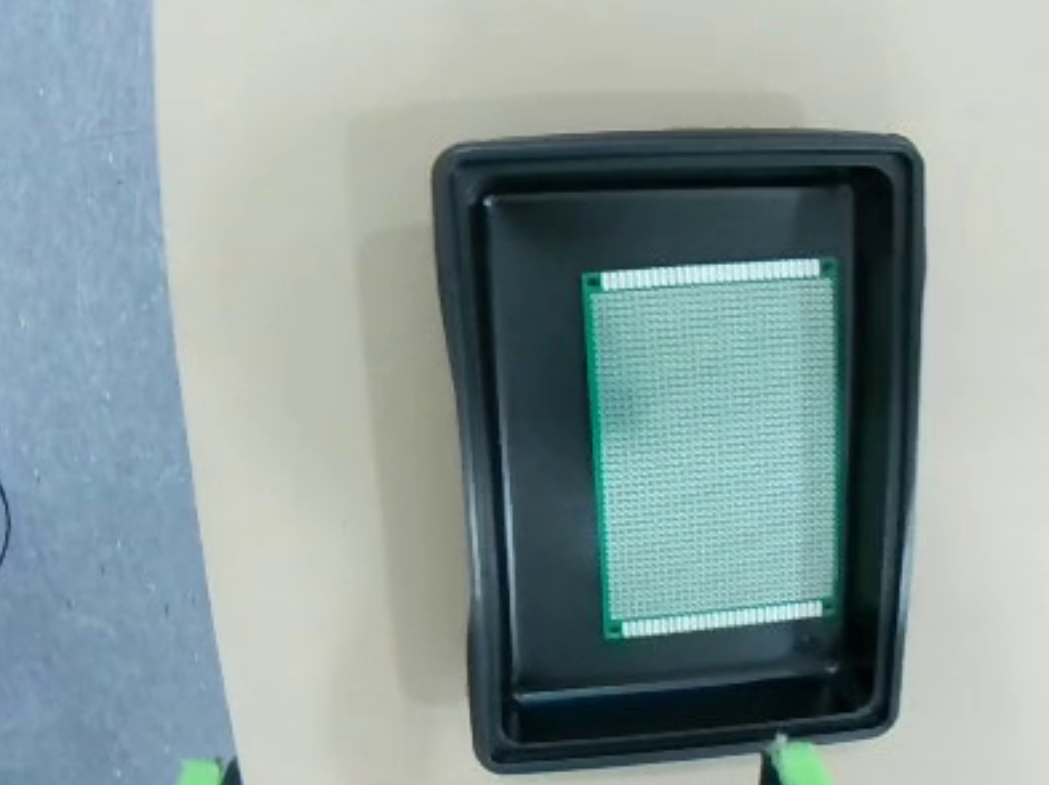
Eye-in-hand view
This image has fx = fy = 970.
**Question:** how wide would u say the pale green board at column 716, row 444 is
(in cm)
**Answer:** Looks like 8.1 cm.

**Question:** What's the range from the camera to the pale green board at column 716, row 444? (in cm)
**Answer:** About 29.5 cm.

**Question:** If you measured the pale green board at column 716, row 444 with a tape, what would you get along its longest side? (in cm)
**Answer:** Best guess, 11.8 cm.

